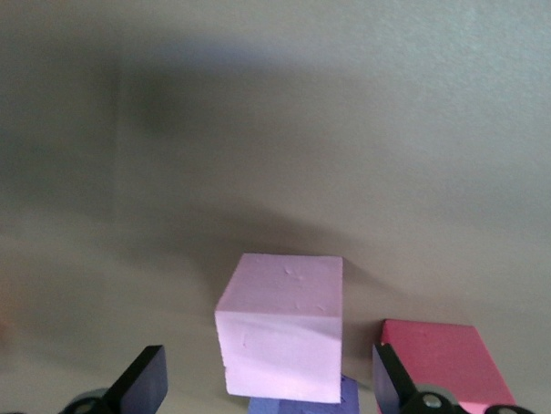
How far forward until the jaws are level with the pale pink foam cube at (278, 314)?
About 0.9 cm.
